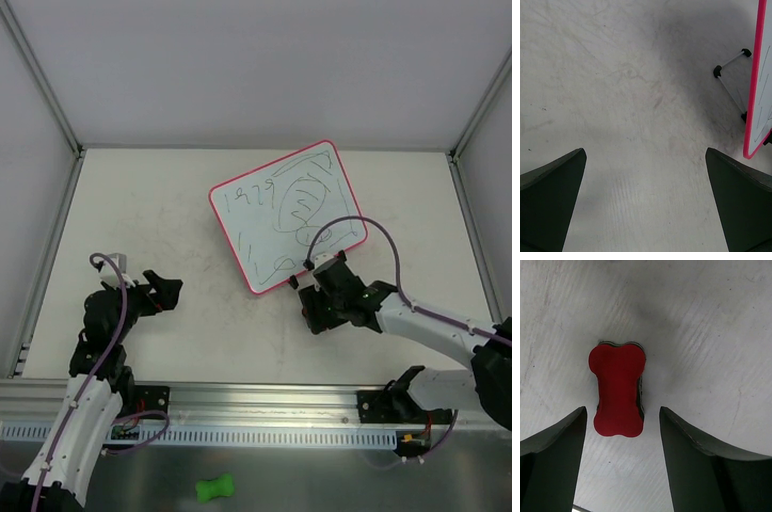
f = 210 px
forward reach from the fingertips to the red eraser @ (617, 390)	10 mm.
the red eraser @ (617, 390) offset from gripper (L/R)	4 mm left.
